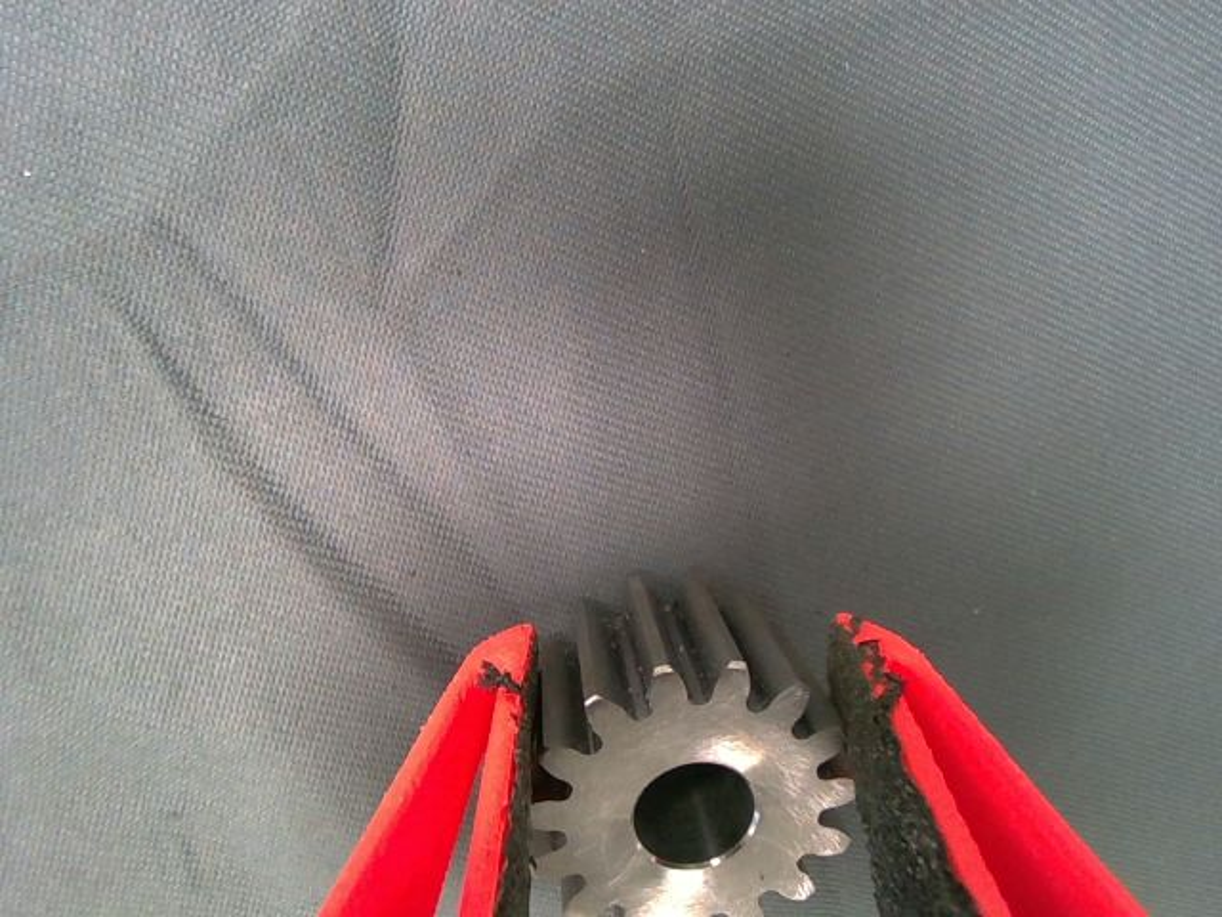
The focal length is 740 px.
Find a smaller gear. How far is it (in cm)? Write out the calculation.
Location: (682, 774)
Endpoints: (545, 746), (841, 746)
Span in the image = 841 - 545 = 296 px
Real span ~ 3.4 cm
Depth = focal length * real span / span in the image = 740 * 3.4 / 296 = 8.5 cm
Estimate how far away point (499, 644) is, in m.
0.083
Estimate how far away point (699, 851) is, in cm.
8.7
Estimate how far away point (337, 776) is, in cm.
10.9
